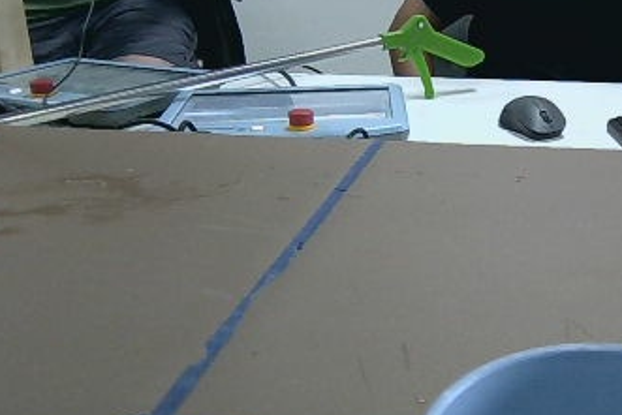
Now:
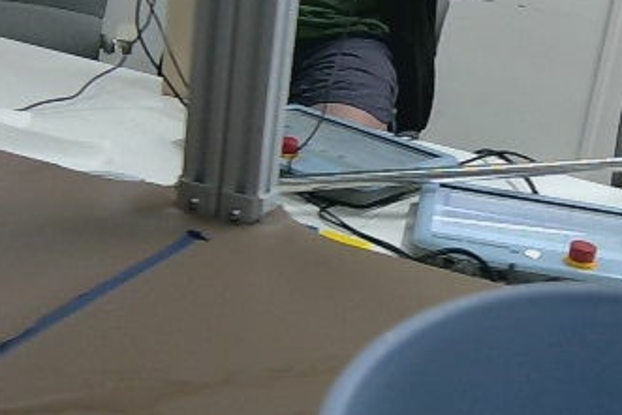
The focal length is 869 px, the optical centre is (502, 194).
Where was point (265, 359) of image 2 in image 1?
out of view
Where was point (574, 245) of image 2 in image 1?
[292, 112]
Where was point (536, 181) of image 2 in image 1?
[295, 76]
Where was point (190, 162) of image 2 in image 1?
out of view
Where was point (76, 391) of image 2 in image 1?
out of view
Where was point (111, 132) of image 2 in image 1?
out of view
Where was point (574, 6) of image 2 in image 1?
out of view
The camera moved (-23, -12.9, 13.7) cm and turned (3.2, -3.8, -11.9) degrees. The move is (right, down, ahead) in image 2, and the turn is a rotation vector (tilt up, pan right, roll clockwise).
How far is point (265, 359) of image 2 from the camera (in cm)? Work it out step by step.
Match in image 1: out of view, so can't triangulate
Depth by eye ≈ 46.8 cm
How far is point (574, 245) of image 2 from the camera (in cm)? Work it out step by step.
Match in image 1: (292, 112)
Lens distortion: small
With the camera's turn undone = (292, 112) rotated by (-3.2, 3.8, 11.9) degrees = (369, 126)
Disparity in x = 369 - 574 = -205 px
Pixels from centre = 369 - 502 = -133 px
Depth = (focal length · move right - pixels from centre · move ahead) / disparity = (869 · (-23) - (-133) · 13.7) / (-205) = (-19987 - (-1822.1)) / (-205) = -18164.9 / (-205) = 88.6 cm
